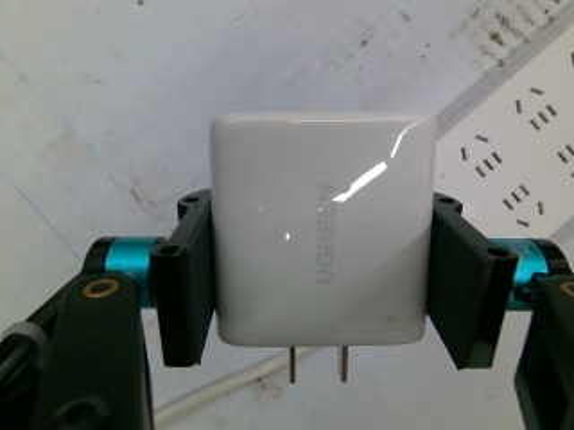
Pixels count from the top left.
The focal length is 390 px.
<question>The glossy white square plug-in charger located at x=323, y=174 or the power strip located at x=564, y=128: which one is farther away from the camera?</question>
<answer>My answer is the power strip.</answer>
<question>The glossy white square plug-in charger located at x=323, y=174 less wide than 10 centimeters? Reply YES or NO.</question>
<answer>YES</answer>
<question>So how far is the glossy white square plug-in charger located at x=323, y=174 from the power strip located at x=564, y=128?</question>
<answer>Somewhere around 21.4 centimeters.</answer>
